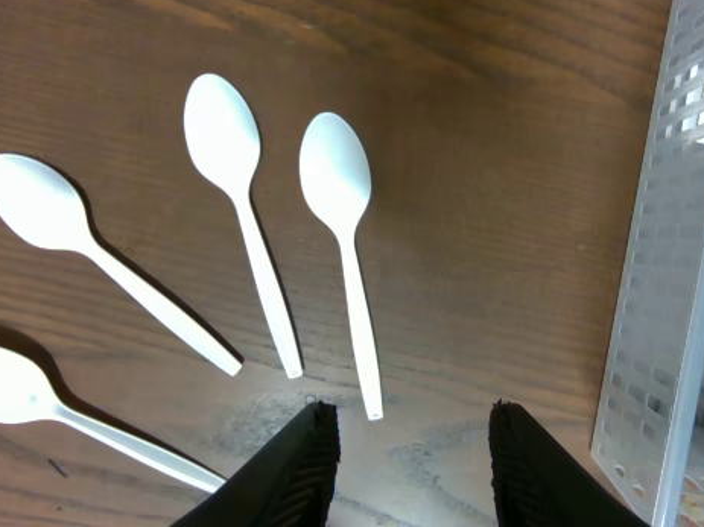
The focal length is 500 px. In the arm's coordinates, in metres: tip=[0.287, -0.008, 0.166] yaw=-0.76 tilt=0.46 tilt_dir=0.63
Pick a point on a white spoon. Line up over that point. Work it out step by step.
White spoon: pixel (219, 123)
Going straight down, the gripper lands at: (375, 312)
Gap right in the picture ≈ -0.086 m
Gap up in the picture ≈ 0.102 m
Picture right, in the arm's axes = (cos(yaw), sin(yaw)) = (cos(-0.76), sin(-0.76)) = (0.725, -0.689)
Picture up, in the arm's axes = (-sin(yaw), cos(yaw)) = (0.689, 0.725)
Move = gap right × picture right + gap up × picture up = -0.086 × (0.725, -0.689) + 0.102 × (0.689, 0.725) = (0.008, 0.133) m
Target = tip + move = (0.287, -0.008) + (0.008, 0.133) = (0.295, 0.125) m
Distance to move = √(0.008² + 0.133²) = 0.133 m
Lined up to begin with (within 0.02 m)? 0.133 ≥ 0.02, so no
